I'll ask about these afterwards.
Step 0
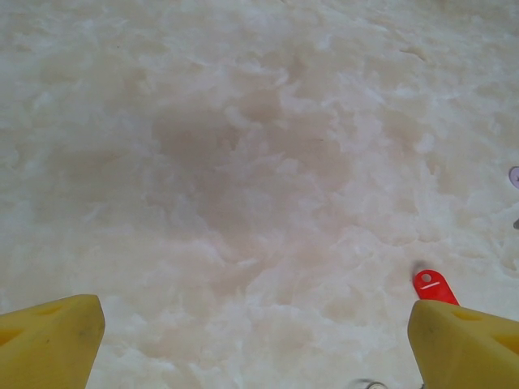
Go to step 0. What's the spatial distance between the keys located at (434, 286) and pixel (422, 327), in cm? 17.7
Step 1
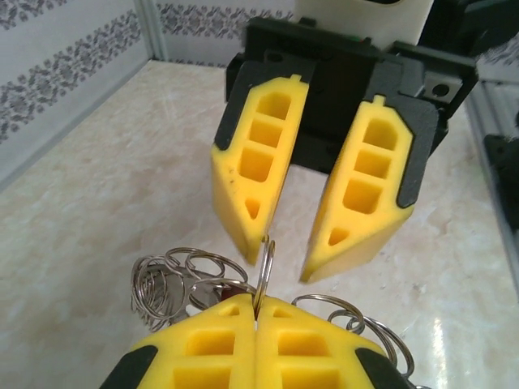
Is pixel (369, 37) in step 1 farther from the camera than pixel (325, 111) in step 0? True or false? False.
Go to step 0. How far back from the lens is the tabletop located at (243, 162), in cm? 26.1
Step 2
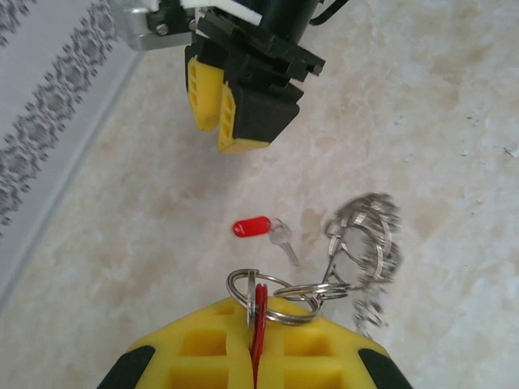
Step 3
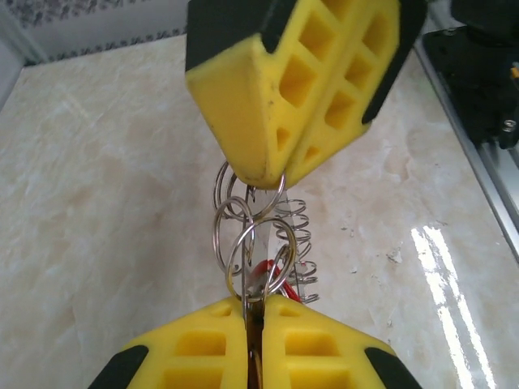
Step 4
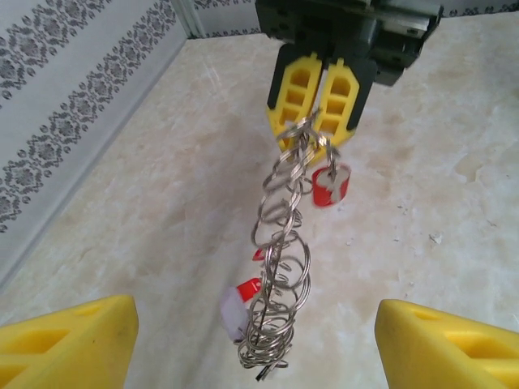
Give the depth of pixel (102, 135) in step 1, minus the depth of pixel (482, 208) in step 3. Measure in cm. 26.4
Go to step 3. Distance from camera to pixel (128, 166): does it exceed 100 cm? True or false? False.
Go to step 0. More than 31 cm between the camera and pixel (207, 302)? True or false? False.
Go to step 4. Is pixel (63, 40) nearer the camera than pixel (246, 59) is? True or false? True.
